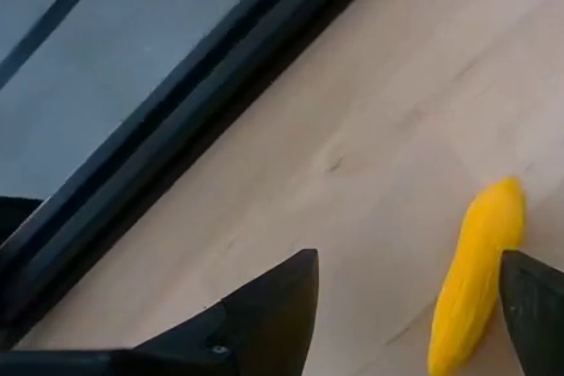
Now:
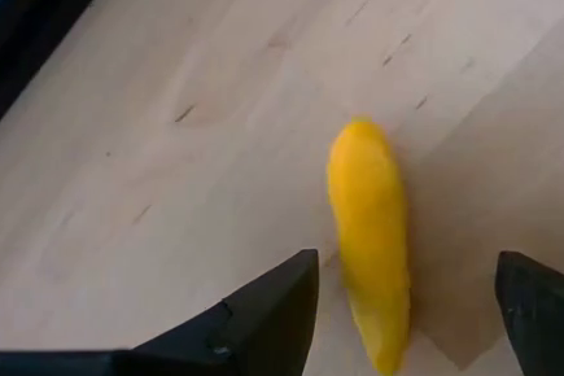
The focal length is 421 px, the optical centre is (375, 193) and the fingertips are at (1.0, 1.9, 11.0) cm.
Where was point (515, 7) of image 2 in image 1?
out of view
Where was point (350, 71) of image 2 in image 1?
[473, 139]
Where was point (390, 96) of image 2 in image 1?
[504, 160]
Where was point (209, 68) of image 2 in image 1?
[360, 132]
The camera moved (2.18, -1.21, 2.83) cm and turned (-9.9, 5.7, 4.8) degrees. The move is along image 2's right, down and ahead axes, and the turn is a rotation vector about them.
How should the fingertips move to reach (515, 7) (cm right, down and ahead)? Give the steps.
Same point in image 1: out of view, so can't triangulate
Depth ≈ 10.0 cm
Right of the camera = (x − centre x) × depth ÷ focal length = (515 − 375) × 10.0 ÷ 421 = 3.3 cm
Down from the camera = (y − centre y) × depth ÷ focal length = (7 − 193) × 10.0 ÷ 421 = -4.4 cm
From the fingertips = (right, down, depth) − fingertips = (3.3, -4.4, 10.0) − (1.0, 1.9, 11.0) = (2.3, -6.3, -1.0) cm
Would closing now pinch that exact spot? no
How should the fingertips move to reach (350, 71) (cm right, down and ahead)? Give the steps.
Same point in image 1: (473, 139)
Lens distortion: small
Corrected for the turn = (473, 139) rotated by (9.9, -5.7, -4.8) degrees = (425, 58)
Shift in x = 425 − 350 = 75 px
Pixels from centre = 425 − 375 = 50 px
Depth = (focal length × move right − pixels from centre × move ahead) ÷ shift = (421 × 2.18 − 50 × 2.83) ÷ 75 = (917.78 − 141.5) ÷ 75 = 776.28 ÷ 75 = 10.4 cm
Right of the camera = (x − centre x) × depth ÷ focal length = (350 − 375) × 10.4 ÷ 421 = -0.6 cm
Down from the camera = (y − centre y) × depth ÷ focal length = (71 − 193) × 10.4 ÷ 421 = -3.0 cm
From the fingertips = (right, down, depth) − fingertips = (-0.6, -3.0, 10.4) − (1.0, 1.9, 11.0) = (-1.6, -4.9, -0.6) cm
Would closing now pinch that exact spot? no
